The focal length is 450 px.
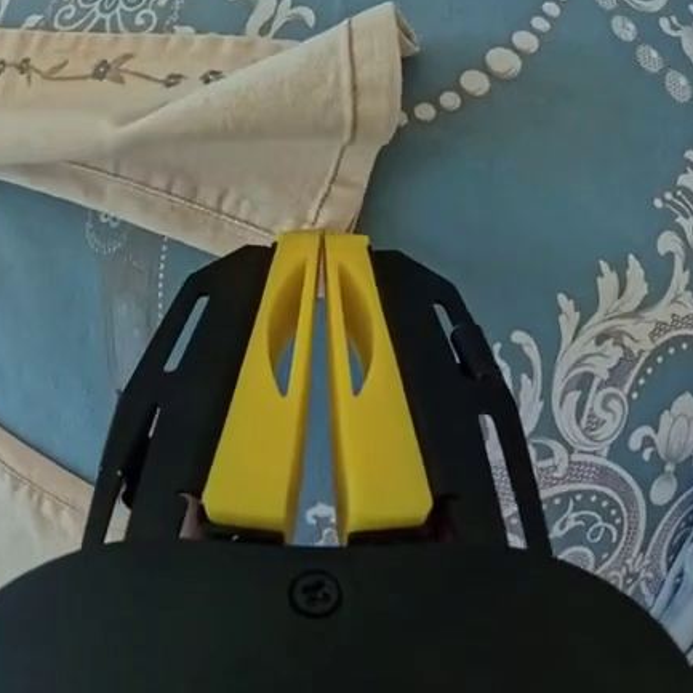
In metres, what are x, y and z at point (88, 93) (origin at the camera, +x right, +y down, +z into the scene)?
(-0.170, -0.159, 0.231)

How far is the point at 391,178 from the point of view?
230mm

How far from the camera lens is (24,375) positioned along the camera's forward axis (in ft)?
0.828

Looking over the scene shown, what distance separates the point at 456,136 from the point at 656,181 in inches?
5.05

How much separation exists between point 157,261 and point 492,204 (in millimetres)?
191

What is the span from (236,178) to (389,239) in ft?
0.294

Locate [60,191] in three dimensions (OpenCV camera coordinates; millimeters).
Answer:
(-182, -91, 236)

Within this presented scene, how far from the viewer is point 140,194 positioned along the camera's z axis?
0.231m

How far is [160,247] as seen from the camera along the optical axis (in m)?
0.239

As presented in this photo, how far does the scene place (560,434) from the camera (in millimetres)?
237

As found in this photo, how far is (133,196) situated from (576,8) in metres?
0.305

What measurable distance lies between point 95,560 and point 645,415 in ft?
0.905

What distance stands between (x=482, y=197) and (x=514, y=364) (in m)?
0.091

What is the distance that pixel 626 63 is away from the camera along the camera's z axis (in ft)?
0.706

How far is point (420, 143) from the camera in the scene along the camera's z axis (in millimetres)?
227

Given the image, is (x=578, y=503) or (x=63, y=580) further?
(x=578, y=503)

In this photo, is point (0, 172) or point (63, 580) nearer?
point (63, 580)

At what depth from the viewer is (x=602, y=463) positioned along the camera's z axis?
9.37 inches

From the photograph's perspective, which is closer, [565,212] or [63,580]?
[63,580]

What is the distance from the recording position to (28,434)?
0.842 ft

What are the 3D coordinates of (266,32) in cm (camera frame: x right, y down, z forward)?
(-4.8, -18.8, 22.6)
